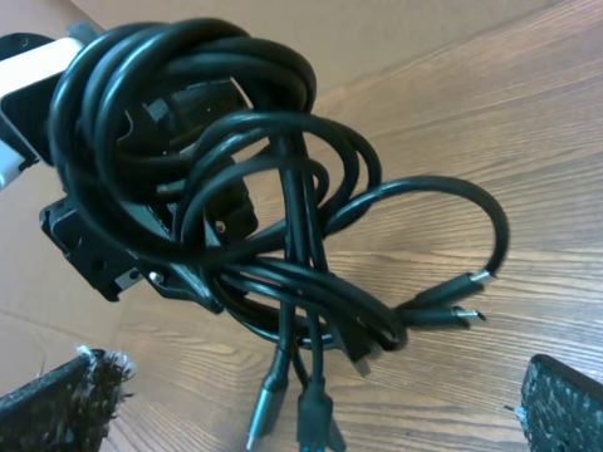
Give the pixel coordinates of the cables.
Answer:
[254,215]

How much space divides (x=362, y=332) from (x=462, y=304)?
0.32 meters

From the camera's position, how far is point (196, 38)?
10.5 cm

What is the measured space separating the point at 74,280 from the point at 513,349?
0.88m

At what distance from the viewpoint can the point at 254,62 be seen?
10.7 centimetres

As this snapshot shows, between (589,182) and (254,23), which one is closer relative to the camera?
(589,182)

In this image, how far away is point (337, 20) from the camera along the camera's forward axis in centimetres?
68.6

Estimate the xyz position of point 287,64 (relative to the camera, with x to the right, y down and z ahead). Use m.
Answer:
(-0.004, -0.043, 0.109)

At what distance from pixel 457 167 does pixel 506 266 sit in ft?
0.52

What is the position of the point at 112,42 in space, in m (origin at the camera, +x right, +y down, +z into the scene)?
(-0.048, -0.047, 0.106)

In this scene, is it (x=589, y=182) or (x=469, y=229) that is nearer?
(x=589, y=182)

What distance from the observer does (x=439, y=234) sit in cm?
48.6

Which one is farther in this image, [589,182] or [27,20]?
[27,20]

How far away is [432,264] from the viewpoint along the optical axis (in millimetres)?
471

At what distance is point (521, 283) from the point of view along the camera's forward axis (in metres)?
0.39

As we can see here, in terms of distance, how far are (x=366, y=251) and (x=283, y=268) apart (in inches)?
16.98

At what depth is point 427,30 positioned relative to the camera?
645 mm

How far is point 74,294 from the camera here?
35.88 inches
